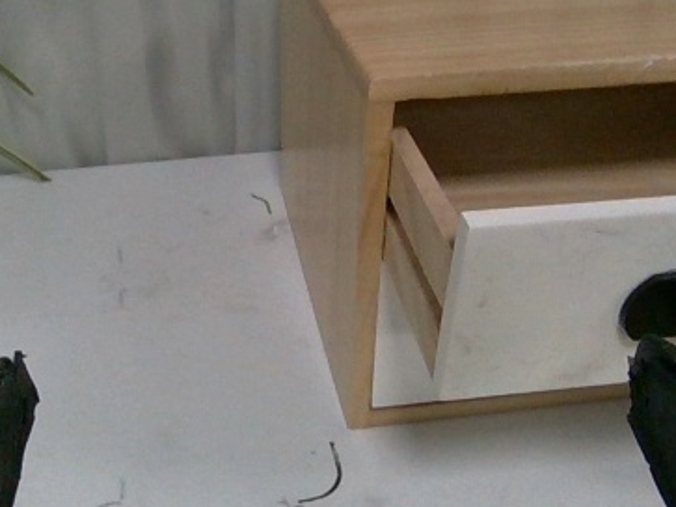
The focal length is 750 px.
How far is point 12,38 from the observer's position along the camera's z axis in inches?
21.16

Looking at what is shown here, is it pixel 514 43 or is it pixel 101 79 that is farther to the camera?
pixel 101 79

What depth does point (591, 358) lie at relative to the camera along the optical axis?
0.28 meters

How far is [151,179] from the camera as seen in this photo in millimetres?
611

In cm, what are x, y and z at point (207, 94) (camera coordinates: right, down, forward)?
(-10.9, -13.3, 60.6)

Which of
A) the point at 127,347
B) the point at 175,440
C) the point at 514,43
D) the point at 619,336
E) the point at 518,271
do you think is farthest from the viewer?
the point at 127,347

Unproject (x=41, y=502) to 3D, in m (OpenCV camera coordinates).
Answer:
(-0.145, 0.122, 0.360)

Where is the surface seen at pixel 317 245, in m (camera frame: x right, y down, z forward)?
(-0.013, -0.006, 0.448)

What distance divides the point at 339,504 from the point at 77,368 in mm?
174

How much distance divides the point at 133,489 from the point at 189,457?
0.108ft

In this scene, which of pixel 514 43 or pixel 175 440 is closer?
pixel 514 43

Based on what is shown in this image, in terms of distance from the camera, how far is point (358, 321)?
36.6 centimetres

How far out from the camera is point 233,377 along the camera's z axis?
43.7 centimetres

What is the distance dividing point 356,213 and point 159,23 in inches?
12.27

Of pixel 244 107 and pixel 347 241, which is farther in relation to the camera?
pixel 244 107

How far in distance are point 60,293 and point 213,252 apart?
112 millimetres

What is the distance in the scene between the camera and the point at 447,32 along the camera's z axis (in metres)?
0.34

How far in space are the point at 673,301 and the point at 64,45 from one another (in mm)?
471

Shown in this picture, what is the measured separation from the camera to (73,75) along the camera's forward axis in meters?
0.57

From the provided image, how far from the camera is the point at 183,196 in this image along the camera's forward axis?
592mm

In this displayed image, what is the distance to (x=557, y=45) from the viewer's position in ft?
1.07

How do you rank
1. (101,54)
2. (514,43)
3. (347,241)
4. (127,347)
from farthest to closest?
(101,54)
(127,347)
(347,241)
(514,43)

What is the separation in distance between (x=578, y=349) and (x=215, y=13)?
1.332 feet
